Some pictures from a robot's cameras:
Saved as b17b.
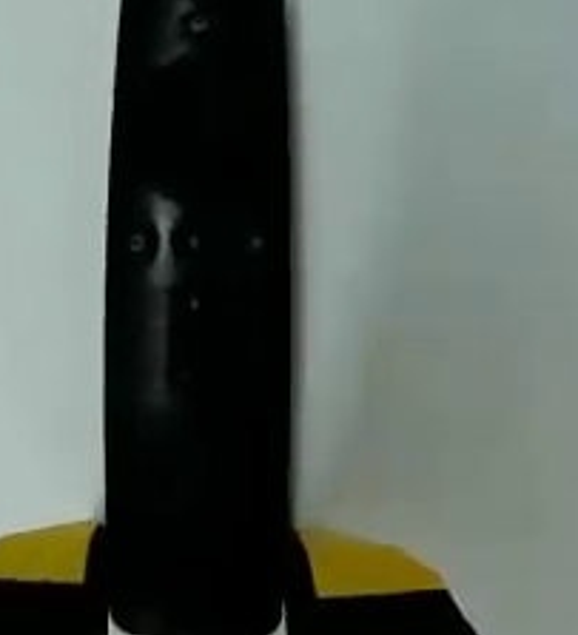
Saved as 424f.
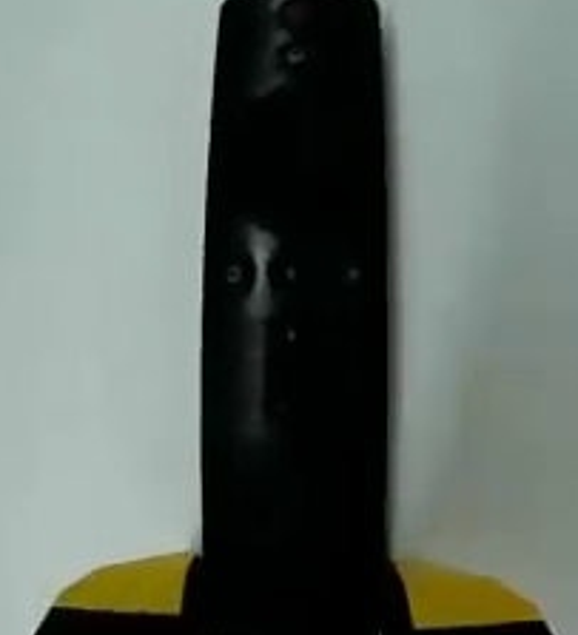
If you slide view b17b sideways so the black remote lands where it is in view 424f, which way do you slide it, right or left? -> Right
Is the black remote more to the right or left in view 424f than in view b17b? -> Right
